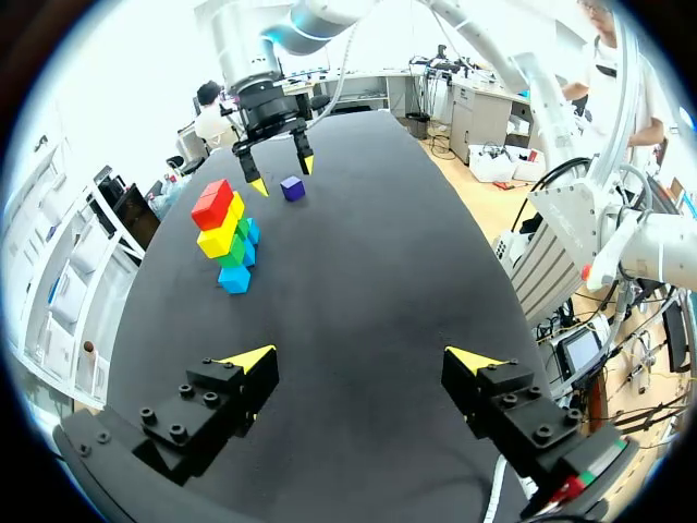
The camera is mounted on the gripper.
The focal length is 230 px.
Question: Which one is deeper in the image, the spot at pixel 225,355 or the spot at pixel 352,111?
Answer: spot at pixel 352,111

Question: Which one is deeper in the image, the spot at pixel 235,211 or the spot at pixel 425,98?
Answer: spot at pixel 425,98

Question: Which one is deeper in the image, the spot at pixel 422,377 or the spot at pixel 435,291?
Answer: spot at pixel 435,291

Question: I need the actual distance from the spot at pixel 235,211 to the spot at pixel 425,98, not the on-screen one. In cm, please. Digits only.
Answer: 268.9

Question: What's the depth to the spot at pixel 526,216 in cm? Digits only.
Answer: 138.7

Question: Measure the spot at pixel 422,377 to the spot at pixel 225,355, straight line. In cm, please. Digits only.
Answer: 22.1

